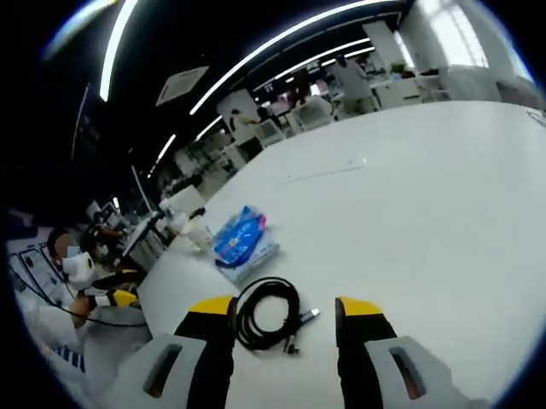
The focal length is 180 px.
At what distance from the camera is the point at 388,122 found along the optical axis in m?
0.542

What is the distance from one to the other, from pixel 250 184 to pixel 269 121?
230.3 centimetres

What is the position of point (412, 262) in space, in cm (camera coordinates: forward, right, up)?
(17.1, 15.8, -6.0)

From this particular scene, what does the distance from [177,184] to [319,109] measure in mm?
4598

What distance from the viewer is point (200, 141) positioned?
4789mm

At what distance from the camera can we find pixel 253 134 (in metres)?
2.884

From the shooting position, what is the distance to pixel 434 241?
0.168 metres

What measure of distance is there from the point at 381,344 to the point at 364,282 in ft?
0.511

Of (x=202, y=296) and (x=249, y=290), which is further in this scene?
(x=202, y=296)

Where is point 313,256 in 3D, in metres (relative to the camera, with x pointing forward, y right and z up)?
(0.267, 0.048, -0.067)

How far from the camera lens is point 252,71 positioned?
13.333ft

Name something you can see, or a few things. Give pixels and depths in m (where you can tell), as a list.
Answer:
- bottle (179,223): 0.441 m
- blue bags (242,238): 0.371 m
- cup (200,233): 0.420 m
- black cable (268,313)

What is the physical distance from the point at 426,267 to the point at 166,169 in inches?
236.09

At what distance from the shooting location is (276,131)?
2.675 meters

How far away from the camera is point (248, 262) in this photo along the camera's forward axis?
1.010 feet

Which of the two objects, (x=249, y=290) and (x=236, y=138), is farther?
(x=236, y=138)

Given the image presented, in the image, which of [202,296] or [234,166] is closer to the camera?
[202,296]

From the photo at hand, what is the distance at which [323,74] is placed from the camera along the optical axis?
7.961 ft
